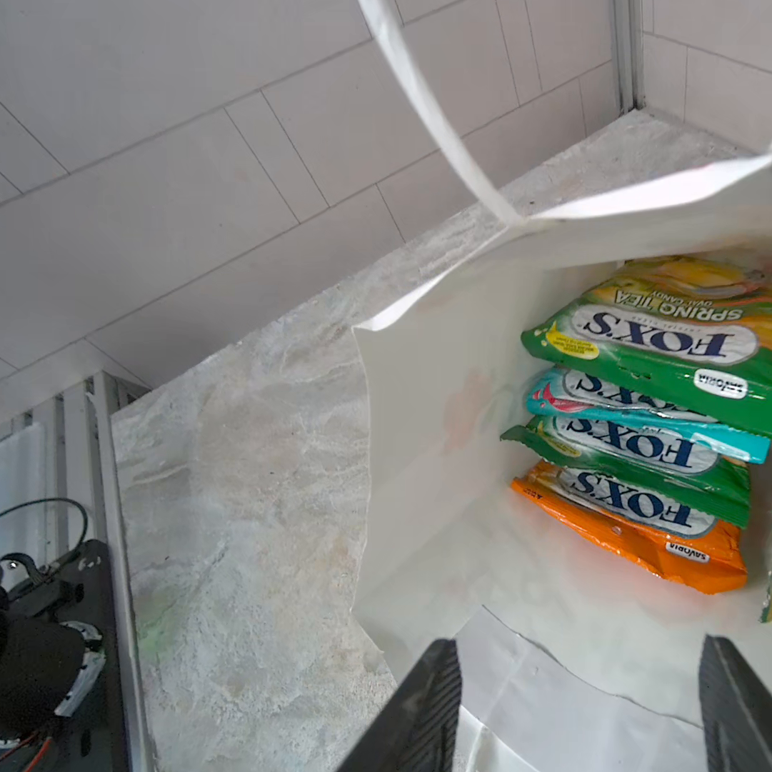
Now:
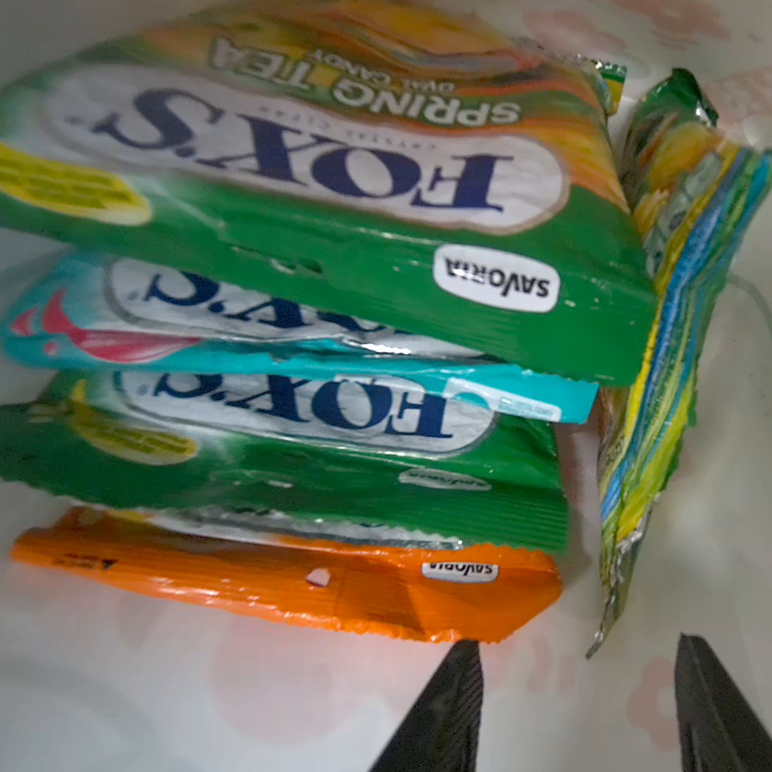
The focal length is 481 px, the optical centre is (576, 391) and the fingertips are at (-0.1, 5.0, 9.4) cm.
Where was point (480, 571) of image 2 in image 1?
[698, 556]
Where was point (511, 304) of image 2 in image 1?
[724, 394]
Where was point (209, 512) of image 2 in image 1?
[576, 487]
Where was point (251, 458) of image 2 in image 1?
[600, 461]
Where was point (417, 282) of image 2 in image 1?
[686, 383]
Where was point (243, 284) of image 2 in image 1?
[619, 382]
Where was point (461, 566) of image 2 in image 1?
[688, 550]
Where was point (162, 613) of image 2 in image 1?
[552, 525]
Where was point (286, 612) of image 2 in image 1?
[599, 541]
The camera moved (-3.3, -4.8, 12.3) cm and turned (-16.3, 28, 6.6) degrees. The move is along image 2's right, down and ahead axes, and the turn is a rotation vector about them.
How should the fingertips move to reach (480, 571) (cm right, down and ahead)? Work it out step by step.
Match in image 1: (698, 556)
Lens distortion: small
Without the rotation = (698, 556) rotated by (16.3, -28, -6.6) degrees = (466, 410)
Disparity in y = 410 - 571 = -161 px
Pixels from centre = 410 - 391 = 19 px
Depth = (focal length × move down - pixels from centre × move ahead) / disparity = (481 × (-4.8) - 19 × 12.3) / (-161) = (-2308.8 - 233.7) / (-161) = -2542.5 / (-161) = 15.8 cm
Right of the camera ≈ -3.1 cm
Down from the camera ≈ 5.5 cm
Offset = (right, down, depth) - fingertips = (-3.1, 5.5, 15.8) - (-0.1, 5.0, 9.4) = (-3.0, 0.5, 6.4) cm
Is that point where the fingertips would close? no
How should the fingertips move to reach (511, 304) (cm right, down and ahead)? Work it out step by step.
Match in image 1: (724, 394)
Lens distortion: small, but non-square pixels can throw off triangulation
Estimated depth ≈ 9.7 cm
Right of the camera ≈ -1.3 cm
Down from the camera ≈ -1.6 cm
Offset = (right, down, depth) - fingertips = (-1.3, -1.6, 9.7) - (-0.1, 5.0, 9.4) = (-1.2, -6.6, 0.3) cm
Is that point where the fingertips would close? no
